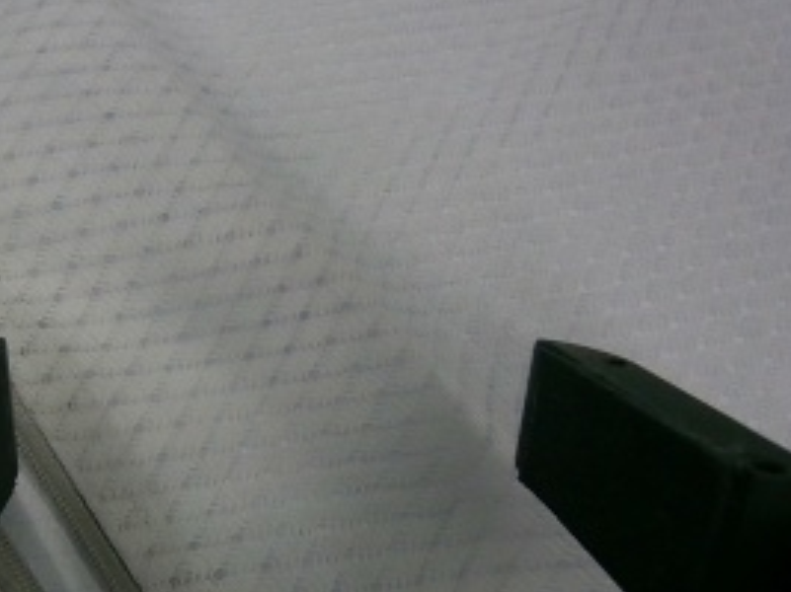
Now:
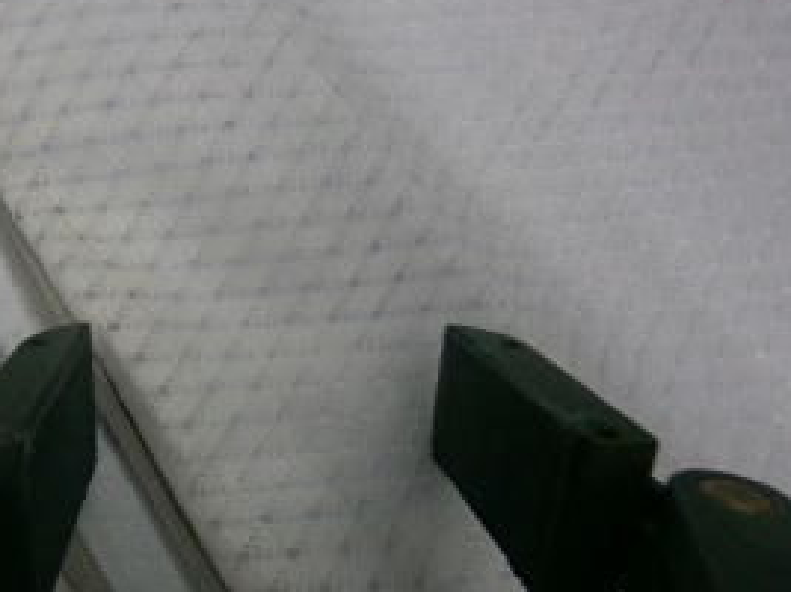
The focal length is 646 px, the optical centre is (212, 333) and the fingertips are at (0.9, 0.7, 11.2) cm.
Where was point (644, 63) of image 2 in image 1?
[506, 116]
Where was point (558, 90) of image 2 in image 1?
[435, 143]
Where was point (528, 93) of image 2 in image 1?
[411, 149]
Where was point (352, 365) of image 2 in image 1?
[271, 398]
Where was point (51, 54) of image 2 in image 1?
out of view
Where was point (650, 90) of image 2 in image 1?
[513, 138]
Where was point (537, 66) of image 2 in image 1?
[416, 124]
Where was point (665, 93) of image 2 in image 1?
[526, 140]
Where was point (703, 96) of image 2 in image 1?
[560, 141]
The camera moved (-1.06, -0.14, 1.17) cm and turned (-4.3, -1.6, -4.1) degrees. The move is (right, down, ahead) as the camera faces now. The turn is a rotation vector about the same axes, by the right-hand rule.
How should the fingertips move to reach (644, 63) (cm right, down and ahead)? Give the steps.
Match in image 1: (506, 116)
Lens distortion: small
With the camera's turn undone = (506, 116) rotated by (4.3, 1.6, 4.1) degrees = (554, 81)
Shift in x = 554 - 644 = -90 px
Pixels from centre = 554 - 212 = 342 px
Depth = (focal length · move right - pixels from centre · move ahead) / shift = (646 · (-1.06) - 342 · 1.17) / (-90) = (-684.76 - 400.14) / (-90) = -1084.9 / (-90) = 12.1 cm
Right of the camera = (x - centre x) · depth / focal length = (644 - 212) · 12.1 / 646 = 8.1 cm
Down from the camera = (y - centre y) · depth / focal length = (63 - 333) · 12.1 / 646 = -5.1 cm
From the fingertips = (right, down, depth) - fingertips = (8.1, -5.1, 12.1) - (0.9, 0.7, 11.2) = (7.2, -5.8, 0.9) cm
Between the fingers? no
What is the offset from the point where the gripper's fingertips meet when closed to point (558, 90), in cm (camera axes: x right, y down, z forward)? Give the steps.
Match in image 1: (435, 143)
Lens distortion: small
With the camera's turn undone = (435, 143) rotated by (4.3, 1.6, 4.1) degrees = (477, 105)
Shift in x = 477 - 558 = -81 px
Pixels from centre = 477 - 212 = 265 px
Depth = (focal length · move right - pixels from centre · move ahead) / shift = (646 · (-1.06) - 265 · 1.17) / (-81) = (-684.76 - 310.05) / (-81) = -994.81 / (-81) = 12.3 cm
Right of the camera = (x - centre x) · depth / focal length = (558 - 212) · 12.3 / 646 = 6.6 cm
Down from the camera = (y - centre y) · depth / focal length = (90 - 333) · 12.3 / 646 = -4.6 cm
From the fingertips = (right, down, depth) - fingertips = (6.6, -4.6, 12.3) - (0.9, 0.7, 11.2) = (5.7, -5.3, 1.1) cm
Between the fingers? no
